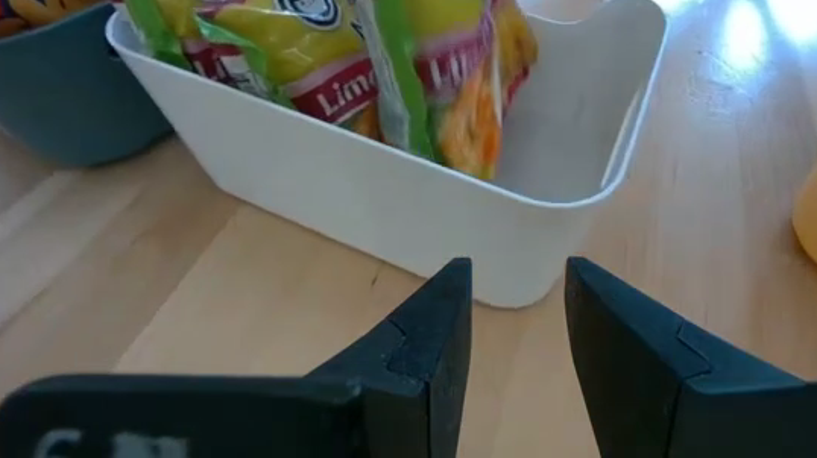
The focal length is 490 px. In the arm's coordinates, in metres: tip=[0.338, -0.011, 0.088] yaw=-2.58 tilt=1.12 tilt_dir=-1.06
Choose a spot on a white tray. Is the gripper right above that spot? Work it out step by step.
White tray: at (383, 200)
Where the gripper would land: (471, 422)
Offset right in the picture: about -0.038 m
Offset up in the picture: about 0.060 m
Picture right, in the arm's axes = (cos(yaw), sin(yaw)) = (cos(-2.58), sin(-2.58)) = (-0.846, -0.533)
Picture up, in the arm's axes = (-sin(yaw), cos(yaw)) = (0.533, -0.846)
Move = offset right * picture right + offset up * picture up = -0.038 * (-0.846, -0.533) + 0.060 * (0.533, -0.846) = (0.064, -0.031) m
Goal = tip + move = (0.338, -0.011) + (0.064, -0.031) = (0.402, -0.042) m
Length of the move = sqrt(0.064^2 + (-0.031)^2) = 0.071 m
Lined up (within 0.02 m)? 0.071 >= 0.02, so no
